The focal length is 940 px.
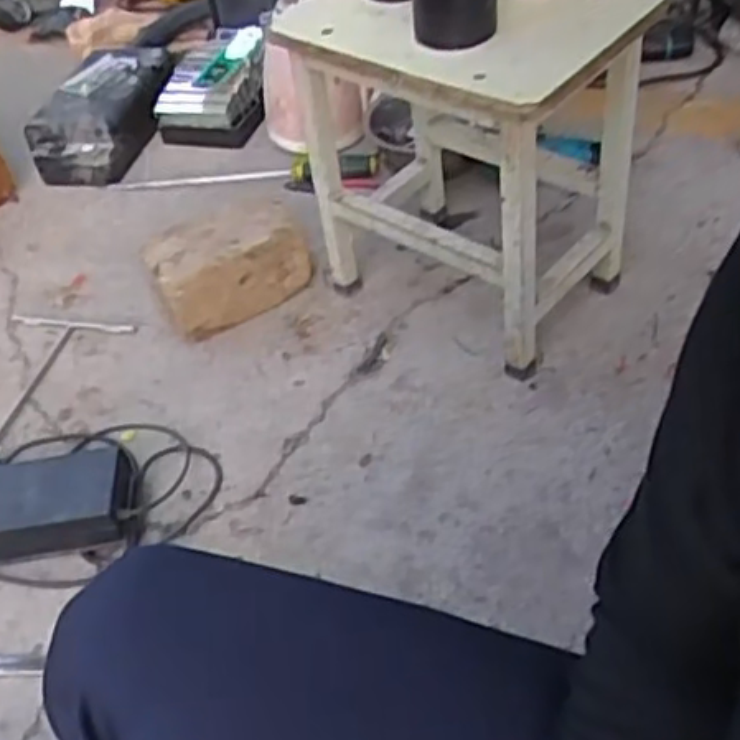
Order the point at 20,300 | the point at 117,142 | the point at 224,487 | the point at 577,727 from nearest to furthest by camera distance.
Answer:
the point at 577,727
the point at 224,487
the point at 20,300
the point at 117,142

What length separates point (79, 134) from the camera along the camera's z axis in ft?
4.518

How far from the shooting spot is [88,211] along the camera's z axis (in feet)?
4.590

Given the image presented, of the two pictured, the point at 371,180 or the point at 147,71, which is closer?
the point at 371,180

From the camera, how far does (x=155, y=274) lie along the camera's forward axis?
1.120 metres

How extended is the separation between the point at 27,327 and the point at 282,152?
47.8 cm

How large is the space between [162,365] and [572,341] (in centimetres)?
49.4

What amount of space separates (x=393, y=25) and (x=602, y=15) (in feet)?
0.658

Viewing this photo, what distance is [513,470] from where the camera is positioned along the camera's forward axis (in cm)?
97.7

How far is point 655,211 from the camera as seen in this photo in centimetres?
123.9

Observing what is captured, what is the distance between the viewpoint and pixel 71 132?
4.560ft

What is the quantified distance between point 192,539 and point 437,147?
0.582 meters

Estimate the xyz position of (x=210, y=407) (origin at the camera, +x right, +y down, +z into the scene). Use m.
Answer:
(-0.186, 0.044, 1.083)

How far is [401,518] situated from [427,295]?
0.340 m

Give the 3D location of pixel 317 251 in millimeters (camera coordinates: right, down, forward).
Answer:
(-70, -156, 1248)

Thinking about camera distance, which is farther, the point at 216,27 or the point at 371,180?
the point at 216,27

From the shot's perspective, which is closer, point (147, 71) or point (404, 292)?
point (404, 292)

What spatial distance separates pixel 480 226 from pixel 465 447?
39.0 centimetres

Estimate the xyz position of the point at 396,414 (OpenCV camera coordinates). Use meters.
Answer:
(0.029, 0.050, 1.048)

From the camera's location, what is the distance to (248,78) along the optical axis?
1.486 m

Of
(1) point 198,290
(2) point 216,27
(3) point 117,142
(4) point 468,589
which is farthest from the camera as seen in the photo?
(2) point 216,27

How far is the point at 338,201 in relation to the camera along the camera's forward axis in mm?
1102

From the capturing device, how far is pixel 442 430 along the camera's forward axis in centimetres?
102.3
